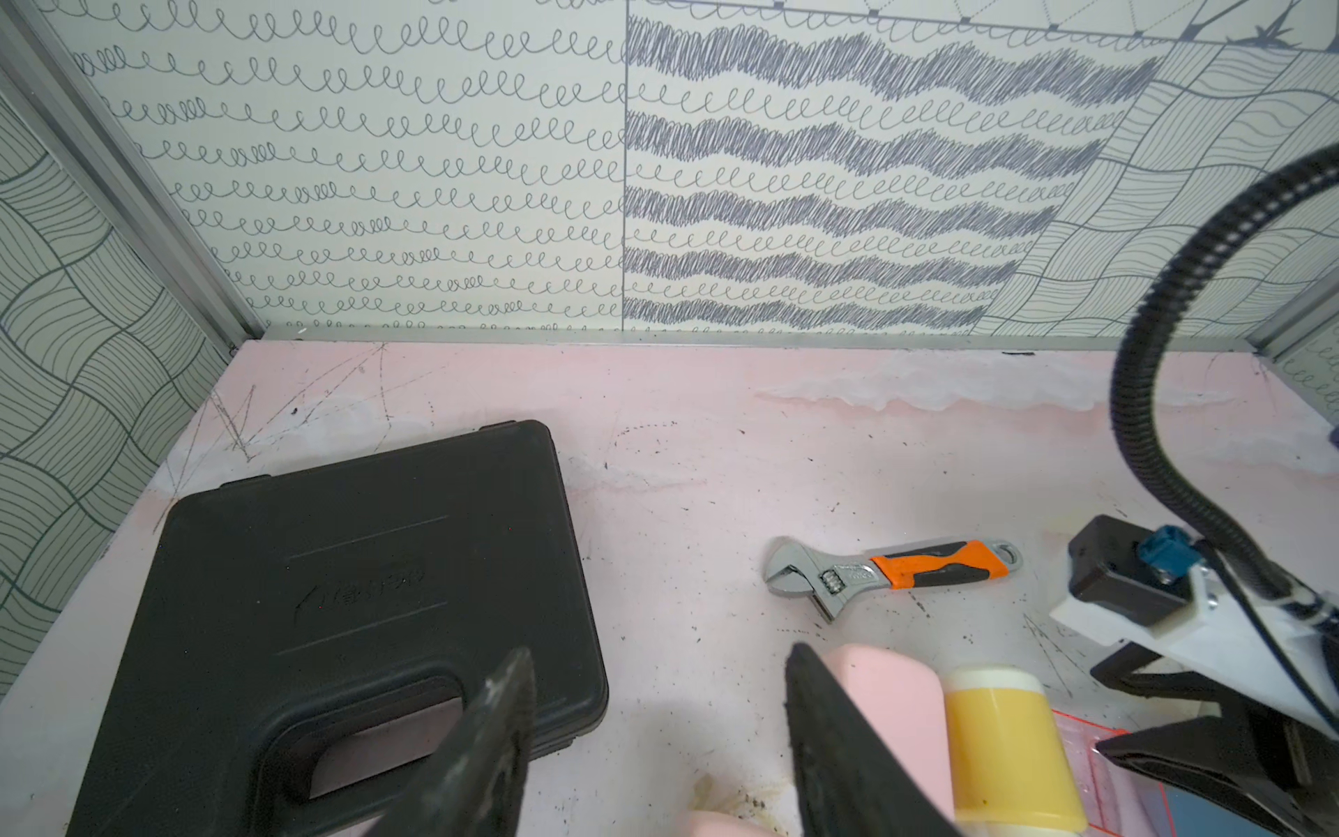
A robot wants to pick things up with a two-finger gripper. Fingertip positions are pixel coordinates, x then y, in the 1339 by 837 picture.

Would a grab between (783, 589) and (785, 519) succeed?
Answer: No

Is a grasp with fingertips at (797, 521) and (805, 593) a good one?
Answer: No

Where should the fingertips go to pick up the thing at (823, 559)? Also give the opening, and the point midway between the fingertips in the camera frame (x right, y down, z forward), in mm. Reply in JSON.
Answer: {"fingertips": [[886, 544], [909, 608]], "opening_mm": 46, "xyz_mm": [178, 119, 353]}

